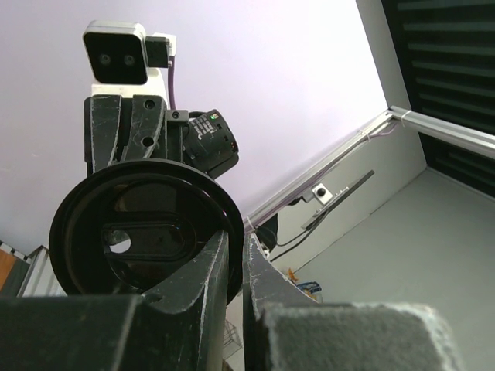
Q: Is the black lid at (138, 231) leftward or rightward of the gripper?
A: left
